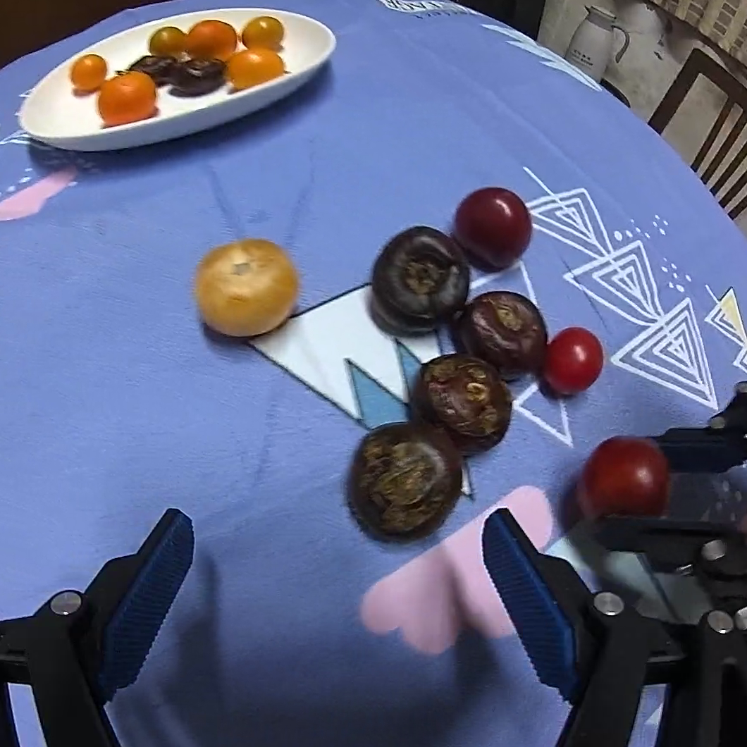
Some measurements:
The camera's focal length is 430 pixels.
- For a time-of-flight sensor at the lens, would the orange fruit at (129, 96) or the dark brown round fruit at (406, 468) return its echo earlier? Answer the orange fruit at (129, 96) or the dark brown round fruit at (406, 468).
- the dark brown round fruit
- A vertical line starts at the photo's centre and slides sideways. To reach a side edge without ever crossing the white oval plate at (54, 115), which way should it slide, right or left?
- right
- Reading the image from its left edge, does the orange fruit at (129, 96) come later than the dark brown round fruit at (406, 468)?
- no
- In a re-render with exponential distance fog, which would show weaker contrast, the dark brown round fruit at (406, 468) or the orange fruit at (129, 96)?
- the orange fruit
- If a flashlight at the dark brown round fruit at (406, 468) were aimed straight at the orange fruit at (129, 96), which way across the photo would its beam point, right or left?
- left
